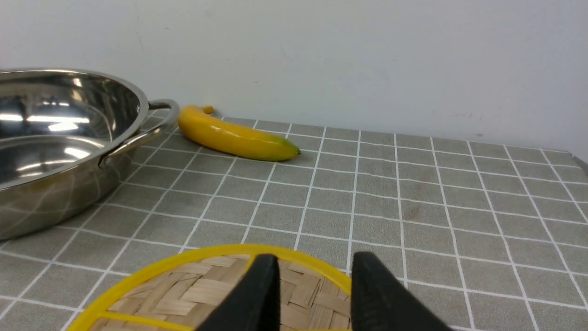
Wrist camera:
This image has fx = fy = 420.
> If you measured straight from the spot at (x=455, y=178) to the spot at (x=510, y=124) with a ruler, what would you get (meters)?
0.137 meters
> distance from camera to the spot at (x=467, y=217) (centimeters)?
42.3 centimeters
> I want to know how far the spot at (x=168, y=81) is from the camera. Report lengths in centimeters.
60.3 centimeters
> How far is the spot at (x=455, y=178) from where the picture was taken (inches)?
19.0 inches
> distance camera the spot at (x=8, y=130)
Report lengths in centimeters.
51.0 centimeters
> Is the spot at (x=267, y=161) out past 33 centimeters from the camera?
Yep
